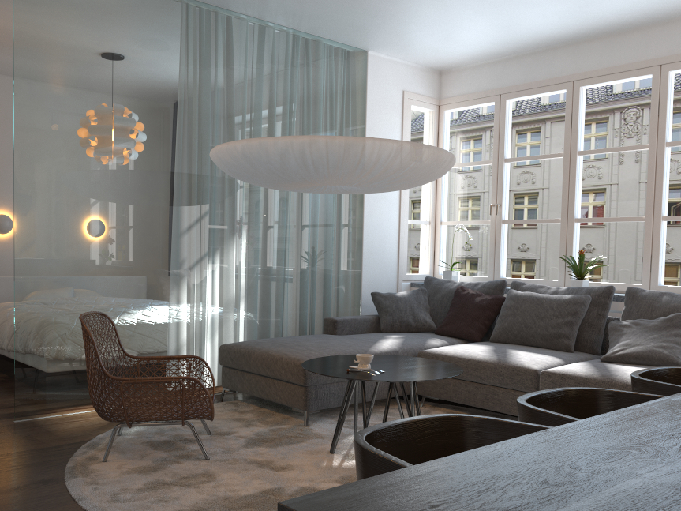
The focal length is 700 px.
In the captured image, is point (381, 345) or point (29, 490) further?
point (381, 345)

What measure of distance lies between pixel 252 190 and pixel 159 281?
3.33 feet

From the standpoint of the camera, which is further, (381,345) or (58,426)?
(381,345)

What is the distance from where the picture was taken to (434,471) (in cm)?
121

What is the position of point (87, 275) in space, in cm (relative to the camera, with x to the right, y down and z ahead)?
(-161, 13, 443)

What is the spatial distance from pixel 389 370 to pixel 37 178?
2426 millimetres

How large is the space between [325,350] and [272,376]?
0.38 metres

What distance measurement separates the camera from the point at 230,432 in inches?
157

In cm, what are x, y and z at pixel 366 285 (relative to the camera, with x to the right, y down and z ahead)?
(23, 26, 610)

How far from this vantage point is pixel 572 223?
5626 mm

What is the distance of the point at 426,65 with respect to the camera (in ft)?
21.2

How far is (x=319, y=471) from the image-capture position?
10.8ft

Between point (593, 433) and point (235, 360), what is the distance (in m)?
3.44

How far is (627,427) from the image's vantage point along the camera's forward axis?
5.15ft

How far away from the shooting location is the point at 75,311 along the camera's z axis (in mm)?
4380

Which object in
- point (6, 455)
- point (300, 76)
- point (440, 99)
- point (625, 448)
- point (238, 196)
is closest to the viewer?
point (625, 448)

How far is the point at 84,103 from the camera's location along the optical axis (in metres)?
4.42

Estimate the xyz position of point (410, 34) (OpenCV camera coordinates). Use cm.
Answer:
(55, -173, 559)

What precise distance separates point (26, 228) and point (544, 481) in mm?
3788

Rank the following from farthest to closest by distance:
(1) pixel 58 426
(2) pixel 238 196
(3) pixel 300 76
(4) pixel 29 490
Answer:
(3) pixel 300 76 → (2) pixel 238 196 → (1) pixel 58 426 → (4) pixel 29 490

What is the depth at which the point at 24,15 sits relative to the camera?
13.7 ft

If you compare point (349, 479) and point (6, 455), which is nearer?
point (349, 479)

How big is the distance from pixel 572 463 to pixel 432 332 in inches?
170
